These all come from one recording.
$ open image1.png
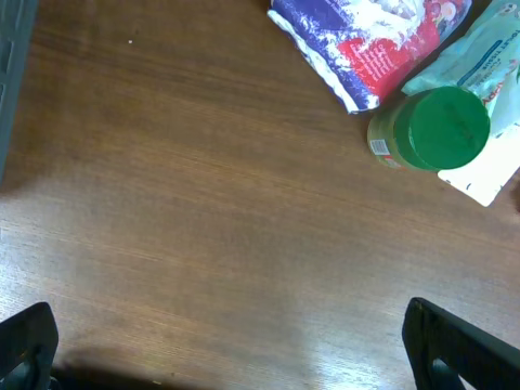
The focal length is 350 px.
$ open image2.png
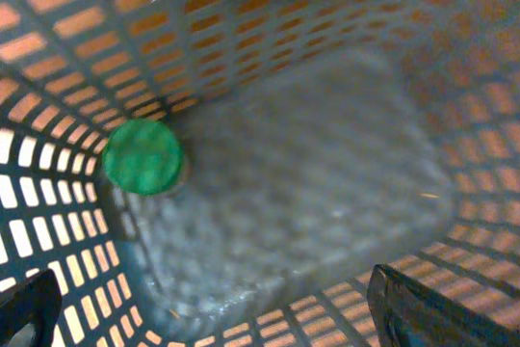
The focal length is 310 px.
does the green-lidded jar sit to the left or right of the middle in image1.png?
Right.

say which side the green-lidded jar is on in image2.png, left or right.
Left.

